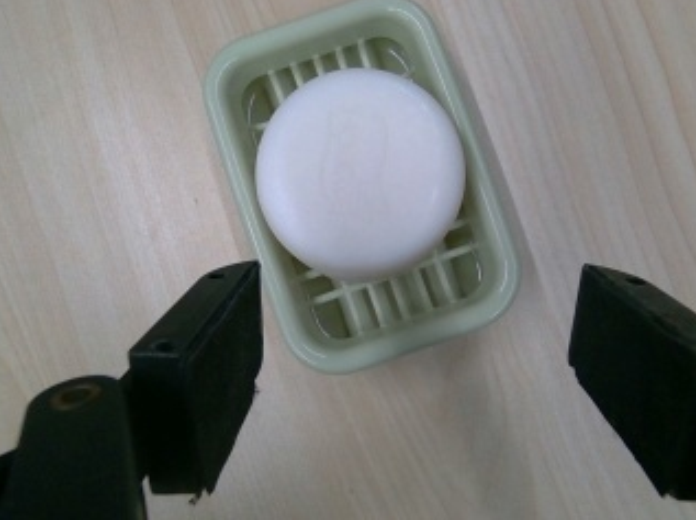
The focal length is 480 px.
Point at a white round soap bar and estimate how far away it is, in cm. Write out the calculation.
Position in the image: (358, 172)
Edge pixels: (286, 99), (434, 247)
Size in pixels = √((434 - 286)² + (247 - 99)²) = 209 px
Actual size ≈ 6.3 cm
Depth = focal length · actual size / size in pixels = 480 · 6.3 / 209 = 14.5 cm
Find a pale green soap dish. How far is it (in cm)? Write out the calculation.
Position in the image: (352, 325)
Edge pixels: (244, 223), (477, 144)
Size in pixels = √((477 - 244)² + (223 - 144)²) = 246 px
Actual size ≈ 8.3 cm
Depth = focal length · actual size / size in pixels = 480 · 8.3 / 246 = 16.2 cm
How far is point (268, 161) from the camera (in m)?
0.143
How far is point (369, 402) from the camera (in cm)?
19.3
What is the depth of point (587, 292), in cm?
9.5
